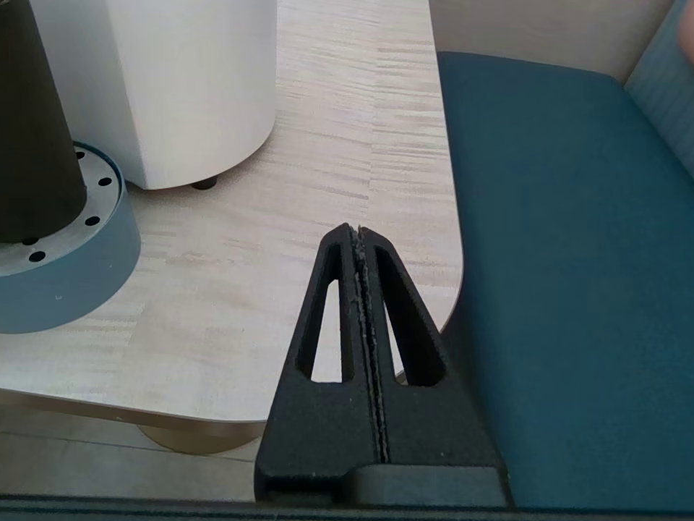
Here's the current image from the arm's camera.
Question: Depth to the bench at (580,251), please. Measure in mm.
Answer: It's roughly 763 millimeters from the lens.

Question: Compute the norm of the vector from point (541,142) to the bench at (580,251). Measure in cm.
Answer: Best guess: 29.4 centimeters.

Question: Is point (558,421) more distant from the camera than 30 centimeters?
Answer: Yep

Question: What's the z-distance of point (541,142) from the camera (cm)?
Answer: Looks like 95.9 centimeters.

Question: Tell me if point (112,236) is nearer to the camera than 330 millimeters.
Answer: Yep

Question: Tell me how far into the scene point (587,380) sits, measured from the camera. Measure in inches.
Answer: 24.0 inches from the camera.

